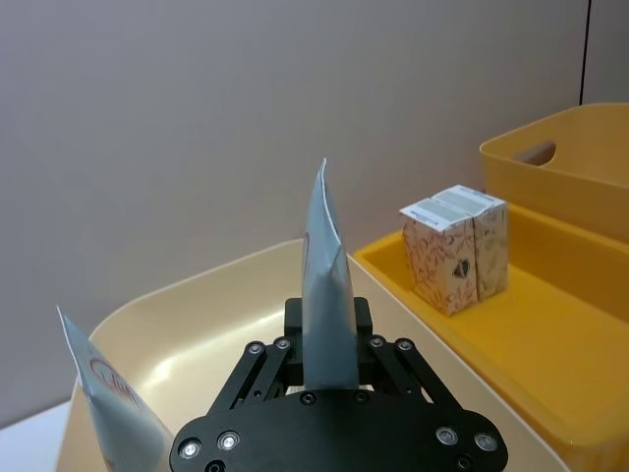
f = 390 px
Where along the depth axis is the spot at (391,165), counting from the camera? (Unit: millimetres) About 435 mm.
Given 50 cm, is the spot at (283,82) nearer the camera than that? Yes
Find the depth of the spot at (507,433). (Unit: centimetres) About 20.2 cm from the camera.
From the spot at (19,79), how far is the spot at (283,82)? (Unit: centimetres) Around 20.9 cm.
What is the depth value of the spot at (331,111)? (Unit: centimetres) Maybe 38.7 cm.
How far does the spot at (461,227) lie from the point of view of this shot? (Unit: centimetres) 33.2 cm, roughly.
